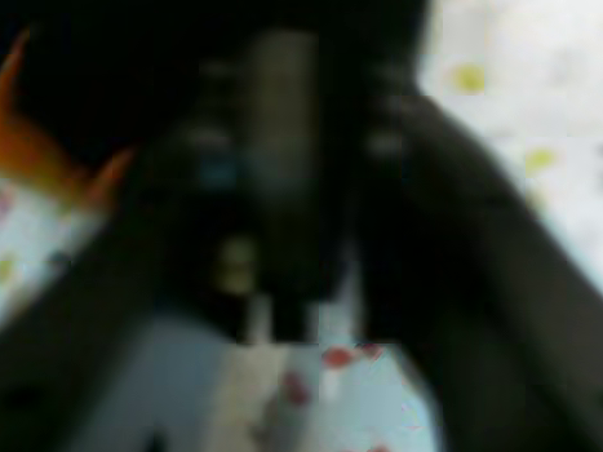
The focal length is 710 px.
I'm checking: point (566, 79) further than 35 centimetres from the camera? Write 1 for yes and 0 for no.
0
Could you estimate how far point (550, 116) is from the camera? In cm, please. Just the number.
22.0
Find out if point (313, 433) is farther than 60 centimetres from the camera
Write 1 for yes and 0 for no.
0
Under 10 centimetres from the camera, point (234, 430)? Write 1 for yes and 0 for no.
0
